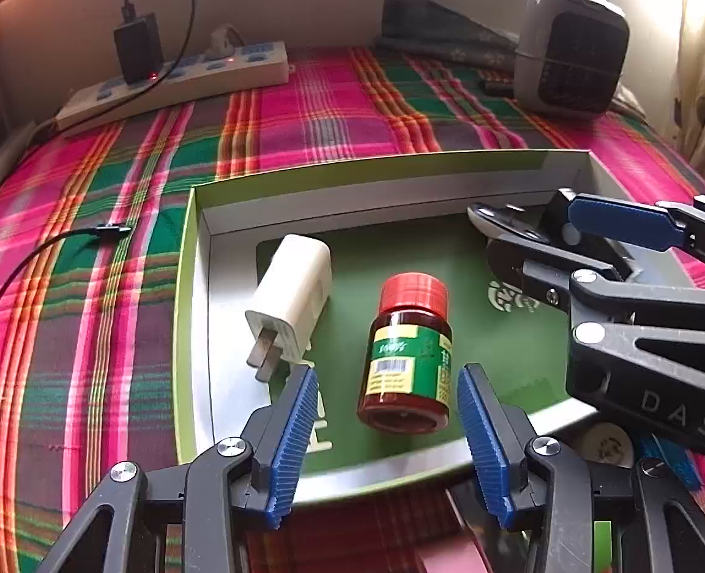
**Quick one: depth of the spot at [698, 278]? Answer in centimeters.**
18.7 centimetres or so.

**what is the distance from camera to the spot at [98, 117] minus the distance to the spot at [393, 383]
Answer in centimeters.**
Approximately 17.4 centimetres.

**What's the camera's distance to the spot at [325, 444]? Answer in centimeters.**
Depth: 13.3 centimetres.

**The spot at [406, 526] or the spot at [283, 136]: which one is nearer the camera?**
The spot at [406, 526] is in front.

**Depth of the spot at [321, 221] from the viewer? Answer in centimeters.**
19.9 centimetres.

**Estimate, in the real 3D scene, the distance from the spot at [698, 278] to the spot at [98, 117]. Answer in centimeters.**
54.5 centimetres or so.

